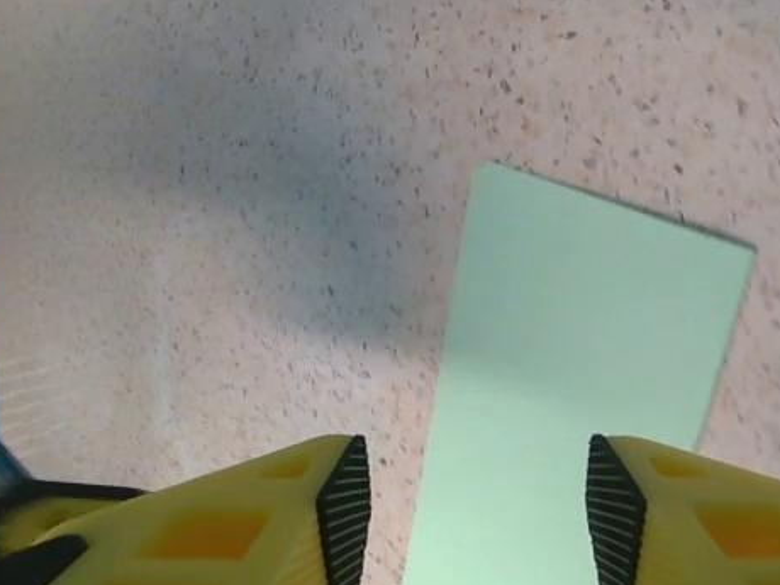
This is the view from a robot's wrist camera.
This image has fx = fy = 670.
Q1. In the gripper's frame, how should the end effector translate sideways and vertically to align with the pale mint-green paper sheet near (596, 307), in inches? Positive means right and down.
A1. 1.5, 1.7

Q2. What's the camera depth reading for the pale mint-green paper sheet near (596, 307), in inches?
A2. 8.0

